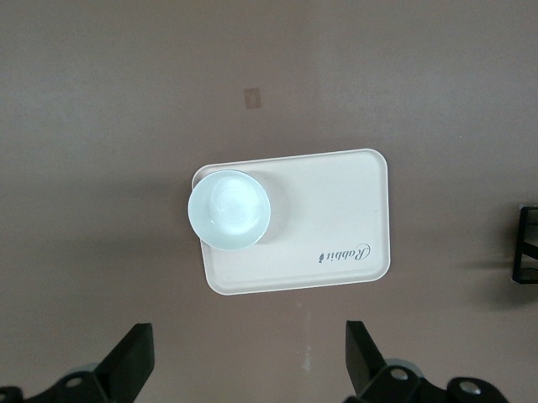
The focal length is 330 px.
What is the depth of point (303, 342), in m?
0.58
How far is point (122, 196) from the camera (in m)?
0.53
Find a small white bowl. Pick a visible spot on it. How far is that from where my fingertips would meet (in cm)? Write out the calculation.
Where the fingertips would meet: pixel (251, 328), depth: about 16.4 cm
Small white bowl: pixel (229, 201), depth: about 51.0 cm
Ahead = object depth - fingertip depth = 51.0 - 16.4 = 34.6 cm
Right of the fingertips: about -5.6 cm
Down from the fingertips: about -6.7 cm
Straight-line distance = sqrt(ahead^2 + right^2 + down^2) = sqrt(34.6^2 + (-5.6)^2 + (-6.7)^2) = 35.7 cm
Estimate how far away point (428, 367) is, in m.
0.59
